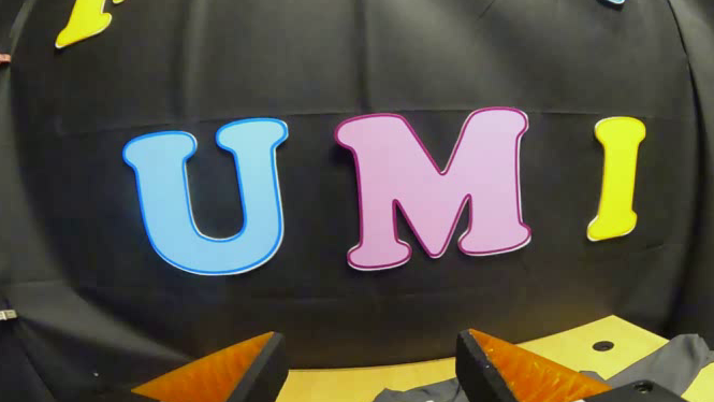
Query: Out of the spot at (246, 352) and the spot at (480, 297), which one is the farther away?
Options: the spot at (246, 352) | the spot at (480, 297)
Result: the spot at (480, 297)
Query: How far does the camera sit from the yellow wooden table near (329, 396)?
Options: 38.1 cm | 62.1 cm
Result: 62.1 cm
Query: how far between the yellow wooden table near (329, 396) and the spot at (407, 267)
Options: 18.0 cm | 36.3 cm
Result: 36.3 cm
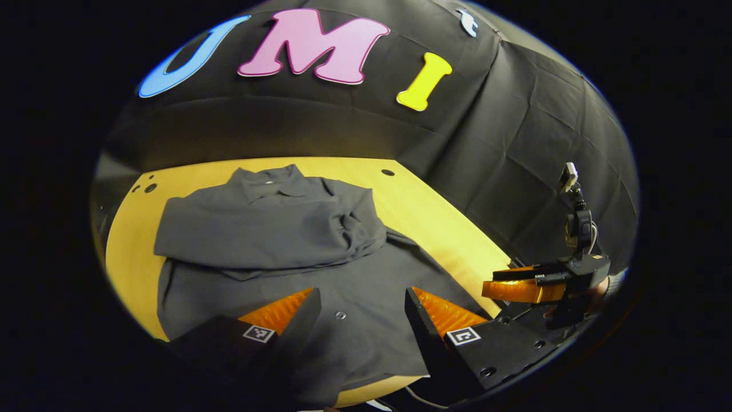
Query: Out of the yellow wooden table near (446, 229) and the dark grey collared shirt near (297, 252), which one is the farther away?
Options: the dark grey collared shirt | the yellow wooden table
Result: the yellow wooden table
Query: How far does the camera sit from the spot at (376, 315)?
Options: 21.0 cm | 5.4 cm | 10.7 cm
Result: 21.0 cm
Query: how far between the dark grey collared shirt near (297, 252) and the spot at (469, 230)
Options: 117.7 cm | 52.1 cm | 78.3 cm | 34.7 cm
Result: 52.1 cm
